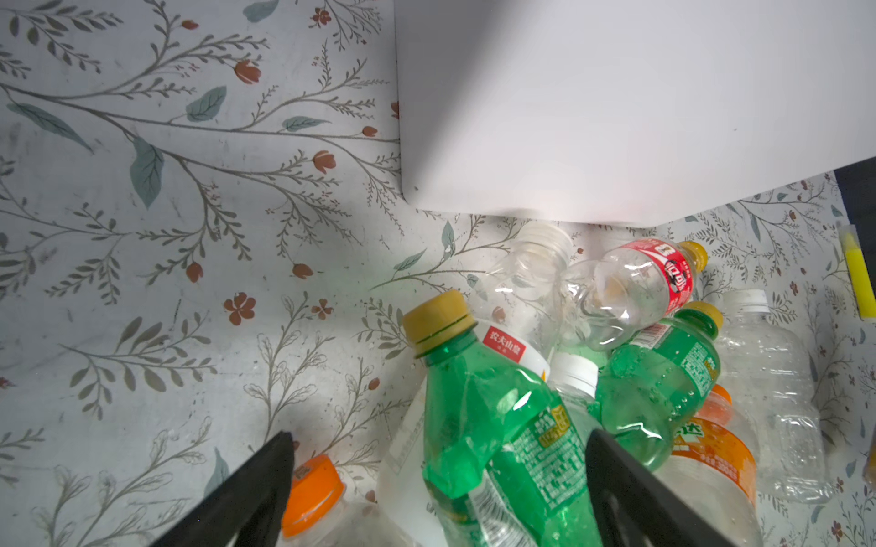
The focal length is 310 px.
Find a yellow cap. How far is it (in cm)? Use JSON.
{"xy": [439, 320], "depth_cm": 12.8}
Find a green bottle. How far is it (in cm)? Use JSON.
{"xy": [503, 473], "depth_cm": 12.3}
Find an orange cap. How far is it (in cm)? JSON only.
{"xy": [317, 487], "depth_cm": 14.5}
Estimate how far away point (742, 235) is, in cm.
37.6
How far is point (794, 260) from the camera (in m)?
0.406
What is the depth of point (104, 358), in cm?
15.7
